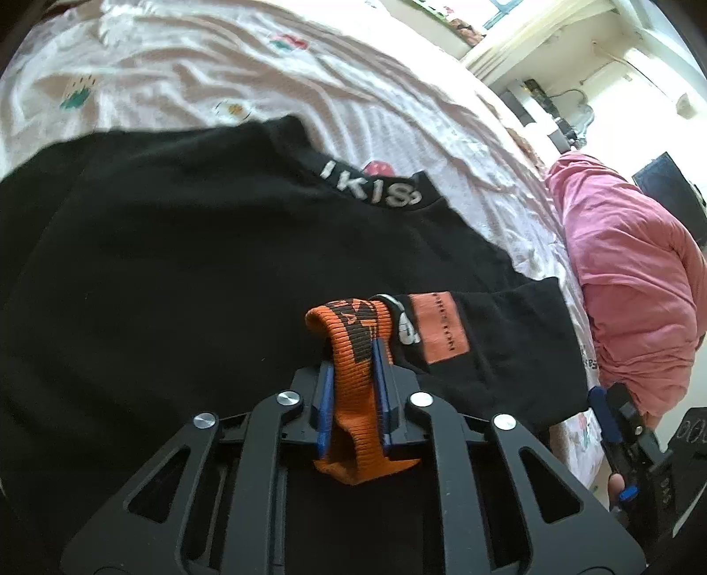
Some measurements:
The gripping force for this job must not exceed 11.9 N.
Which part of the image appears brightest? The upper right background.
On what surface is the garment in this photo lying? It is lying on what appears to be a bed, covered with a pale sheet that has small colourful prints.
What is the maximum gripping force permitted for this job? 11.9 N.
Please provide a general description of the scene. A black garment with white lettering at its collar is spread out on a pale printed sheet. A dark gripper with two jaws is positioned around an orange ribbed cuff at the end of a folded sleeve. A bundle of pink fabric and part of a bright room are visible at the right.
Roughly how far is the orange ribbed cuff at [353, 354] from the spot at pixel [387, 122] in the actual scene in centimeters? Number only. 26.6
